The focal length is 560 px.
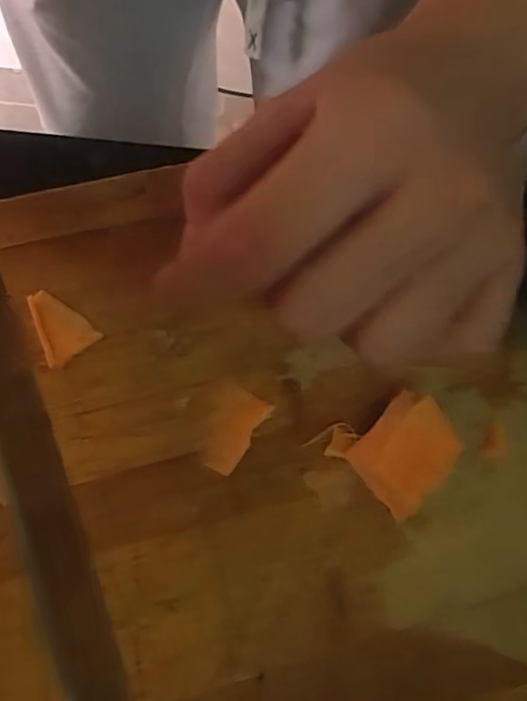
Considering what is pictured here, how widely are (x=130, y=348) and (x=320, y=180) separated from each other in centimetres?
9.7

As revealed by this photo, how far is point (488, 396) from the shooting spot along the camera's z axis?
19.6 cm

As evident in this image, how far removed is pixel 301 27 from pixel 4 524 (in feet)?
1.344

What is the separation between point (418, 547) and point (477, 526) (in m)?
0.021

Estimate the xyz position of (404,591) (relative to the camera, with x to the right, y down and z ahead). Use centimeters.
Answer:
(4.4, 7.5, 17.7)

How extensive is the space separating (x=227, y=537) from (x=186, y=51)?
19.02 inches

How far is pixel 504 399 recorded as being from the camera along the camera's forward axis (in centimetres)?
19.6

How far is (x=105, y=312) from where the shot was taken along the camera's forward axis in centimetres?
19.4

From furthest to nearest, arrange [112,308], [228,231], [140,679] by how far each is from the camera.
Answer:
1. [112,308]
2. [140,679]
3. [228,231]

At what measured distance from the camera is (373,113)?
0.419 feet

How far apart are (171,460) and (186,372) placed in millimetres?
30

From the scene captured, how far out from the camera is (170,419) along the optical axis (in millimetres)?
187

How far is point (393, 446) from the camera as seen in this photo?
6.79 inches

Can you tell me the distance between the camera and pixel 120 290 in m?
0.196

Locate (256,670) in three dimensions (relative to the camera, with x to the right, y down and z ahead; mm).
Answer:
(-2, 93, 166)

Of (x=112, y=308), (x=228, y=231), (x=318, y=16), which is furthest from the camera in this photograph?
(x=318, y=16)

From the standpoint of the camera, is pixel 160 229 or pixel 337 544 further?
pixel 160 229

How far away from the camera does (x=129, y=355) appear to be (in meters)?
0.192

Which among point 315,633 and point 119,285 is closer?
point 315,633

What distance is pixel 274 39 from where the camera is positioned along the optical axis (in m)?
0.460

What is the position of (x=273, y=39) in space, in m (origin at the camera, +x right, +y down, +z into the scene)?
(0.008, -0.259, 0.461)

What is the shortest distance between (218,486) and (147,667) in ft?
0.180

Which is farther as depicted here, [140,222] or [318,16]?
[318,16]
